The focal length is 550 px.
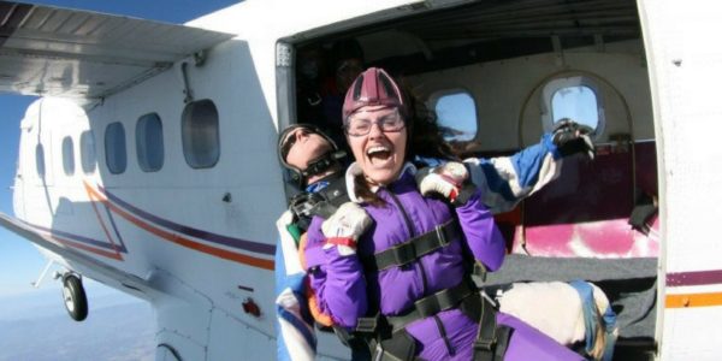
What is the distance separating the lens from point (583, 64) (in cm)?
643

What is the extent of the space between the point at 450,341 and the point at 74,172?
7.07 meters

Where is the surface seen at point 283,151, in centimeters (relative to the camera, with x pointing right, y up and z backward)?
(-45, 17, -317)

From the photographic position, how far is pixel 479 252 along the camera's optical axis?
90.0 inches

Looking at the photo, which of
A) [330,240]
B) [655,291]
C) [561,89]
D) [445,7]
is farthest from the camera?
[561,89]

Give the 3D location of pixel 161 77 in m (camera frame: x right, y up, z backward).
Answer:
(-1.99, 1.03, -5.46)

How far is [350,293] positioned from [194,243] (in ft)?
11.6

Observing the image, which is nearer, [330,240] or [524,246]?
[330,240]

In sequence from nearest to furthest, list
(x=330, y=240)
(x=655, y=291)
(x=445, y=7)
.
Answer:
(x=330, y=240), (x=445, y=7), (x=655, y=291)

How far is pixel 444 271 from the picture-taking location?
2268 mm

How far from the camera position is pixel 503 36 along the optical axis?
6.45 metres

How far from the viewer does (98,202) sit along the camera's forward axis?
7.21 m

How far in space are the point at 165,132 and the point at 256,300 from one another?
6.76ft

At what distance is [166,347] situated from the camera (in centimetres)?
546

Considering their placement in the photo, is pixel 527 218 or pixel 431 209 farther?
pixel 527 218

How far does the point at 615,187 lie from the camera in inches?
230

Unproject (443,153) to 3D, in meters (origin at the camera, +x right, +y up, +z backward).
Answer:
(0.41, 0.14, -2.73)

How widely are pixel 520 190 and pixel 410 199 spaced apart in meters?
0.69

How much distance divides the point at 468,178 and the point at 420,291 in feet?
1.70

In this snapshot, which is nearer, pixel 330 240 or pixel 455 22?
pixel 330 240

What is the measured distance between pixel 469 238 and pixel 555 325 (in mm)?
746

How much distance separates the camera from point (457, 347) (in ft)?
7.44

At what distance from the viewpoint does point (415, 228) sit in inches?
89.4
